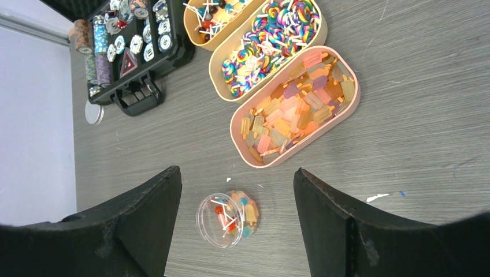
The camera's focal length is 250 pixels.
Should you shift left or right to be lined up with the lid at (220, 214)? Looks like left.
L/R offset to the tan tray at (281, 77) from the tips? 6.1 centimeters right, roughly.
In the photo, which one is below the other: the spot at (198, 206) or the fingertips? The spot at (198, 206) appears below the fingertips in the photo.
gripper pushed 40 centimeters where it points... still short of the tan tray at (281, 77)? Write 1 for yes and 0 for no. 0
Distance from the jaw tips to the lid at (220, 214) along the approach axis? The lid at (220, 214): 9.7 centimeters.
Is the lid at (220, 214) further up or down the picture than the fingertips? In the picture, the lid at (220, 214) appears further down.
